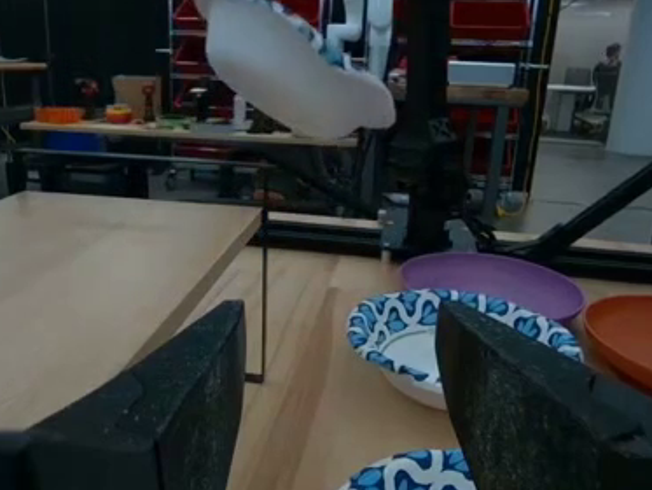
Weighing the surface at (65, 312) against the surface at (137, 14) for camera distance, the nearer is the surface at (65, 312).
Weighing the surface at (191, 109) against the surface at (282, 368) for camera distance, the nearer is the surface at (282, 368).
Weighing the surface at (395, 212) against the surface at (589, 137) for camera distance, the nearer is the surface at (395, 212).
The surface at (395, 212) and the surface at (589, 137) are fourteen feet apart.
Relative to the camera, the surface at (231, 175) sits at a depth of eleven feet.
